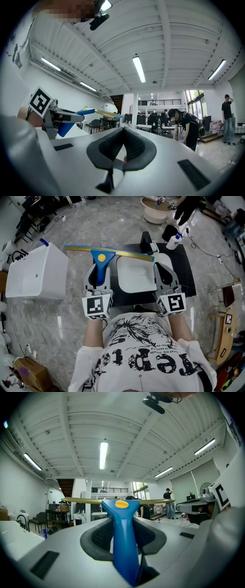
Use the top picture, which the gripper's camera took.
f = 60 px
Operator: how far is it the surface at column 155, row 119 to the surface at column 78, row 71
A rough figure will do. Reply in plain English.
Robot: They're about 16ft apart.
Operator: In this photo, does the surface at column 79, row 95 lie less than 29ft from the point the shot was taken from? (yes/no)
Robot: Yes.
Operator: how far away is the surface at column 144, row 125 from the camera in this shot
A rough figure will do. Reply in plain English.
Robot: 9ft or so.
